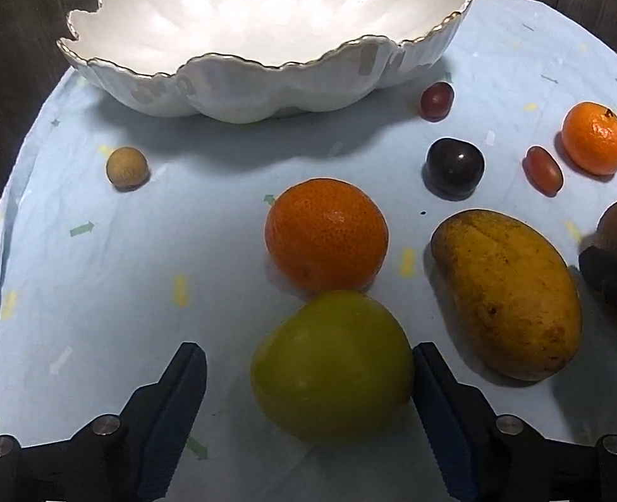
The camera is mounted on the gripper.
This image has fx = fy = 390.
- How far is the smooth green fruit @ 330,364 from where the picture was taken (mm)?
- The smooth green fruit @ 330,364 sits about 93 mm away.
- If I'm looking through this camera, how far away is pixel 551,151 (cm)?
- That's 20.0 cm.
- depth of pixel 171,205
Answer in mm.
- It's roughly 184 mm from the lens.
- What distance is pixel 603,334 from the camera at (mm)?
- 132 mm or so.
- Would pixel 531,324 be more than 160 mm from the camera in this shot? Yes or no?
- no
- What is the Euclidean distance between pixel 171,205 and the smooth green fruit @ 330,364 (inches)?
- Straight line: 5.0 in.
